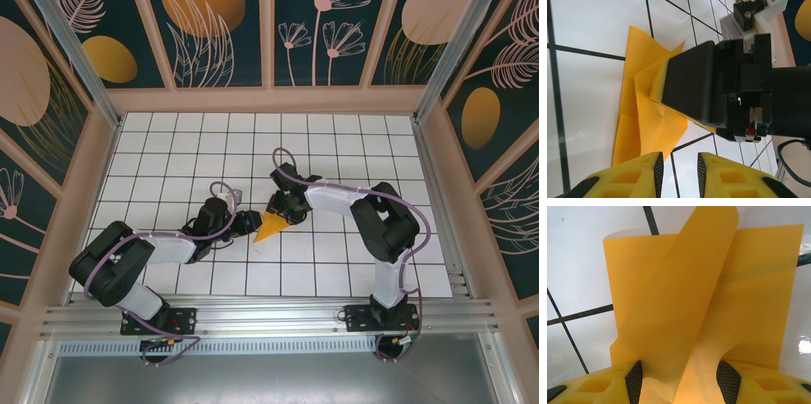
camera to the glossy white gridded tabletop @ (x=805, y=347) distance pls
About 2.9 inches.
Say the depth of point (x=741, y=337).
About 3.2 inches.
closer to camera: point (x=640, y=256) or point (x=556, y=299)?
Point (x=640, y=256).
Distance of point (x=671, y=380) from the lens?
About 4.0 inches.
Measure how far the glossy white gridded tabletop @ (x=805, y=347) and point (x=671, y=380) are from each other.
About 2.8 inches.
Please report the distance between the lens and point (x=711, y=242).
About 2.8 inches.
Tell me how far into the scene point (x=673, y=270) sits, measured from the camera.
About 3.1 inches.
